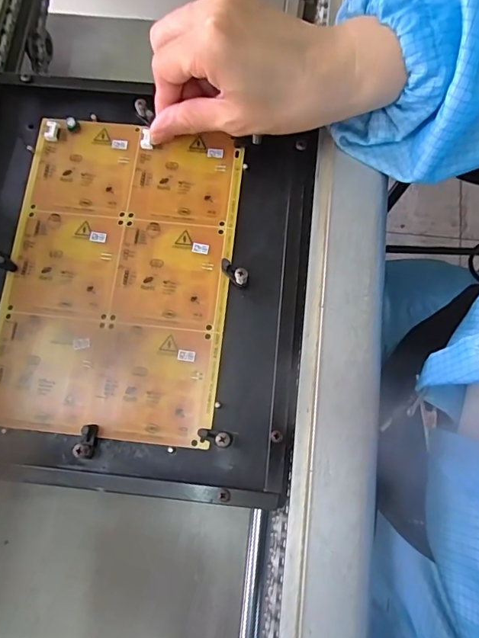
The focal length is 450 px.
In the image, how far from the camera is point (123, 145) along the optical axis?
0.318 m

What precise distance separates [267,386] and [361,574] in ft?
0.376

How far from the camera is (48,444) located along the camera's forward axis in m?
0.267

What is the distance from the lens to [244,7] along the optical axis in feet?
0.813

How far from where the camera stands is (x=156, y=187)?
0.311 metres

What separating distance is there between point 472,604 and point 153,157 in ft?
1.078

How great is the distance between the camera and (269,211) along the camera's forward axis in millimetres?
304

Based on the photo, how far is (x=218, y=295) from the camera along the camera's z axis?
0.289 metres

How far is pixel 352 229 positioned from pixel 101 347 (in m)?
0.174

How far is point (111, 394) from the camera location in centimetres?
27.4

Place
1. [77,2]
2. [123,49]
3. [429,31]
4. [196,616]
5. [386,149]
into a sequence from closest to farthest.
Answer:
1. [429,31]
2. [386,149]
3. [196,616]
4. [123,49]
5. [77,2]

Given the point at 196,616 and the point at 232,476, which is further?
the point at 196,616

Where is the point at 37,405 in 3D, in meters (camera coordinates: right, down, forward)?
(-0.123, 0.053, 0.273)

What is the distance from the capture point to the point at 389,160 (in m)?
0.298

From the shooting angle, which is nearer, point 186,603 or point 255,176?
point 255,176

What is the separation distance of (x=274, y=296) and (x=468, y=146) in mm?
151

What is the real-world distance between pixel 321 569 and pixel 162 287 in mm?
188

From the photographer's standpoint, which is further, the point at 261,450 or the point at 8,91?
the point at 8,91

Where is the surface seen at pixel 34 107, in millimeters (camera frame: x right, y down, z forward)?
(-143, -148, 324)

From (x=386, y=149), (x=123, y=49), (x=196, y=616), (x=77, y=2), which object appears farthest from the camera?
(x=77, y=2)

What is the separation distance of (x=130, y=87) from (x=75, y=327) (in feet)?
0.564

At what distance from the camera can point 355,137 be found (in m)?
0.299

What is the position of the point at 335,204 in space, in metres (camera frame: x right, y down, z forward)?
(0.061, -0.073, 0.294)
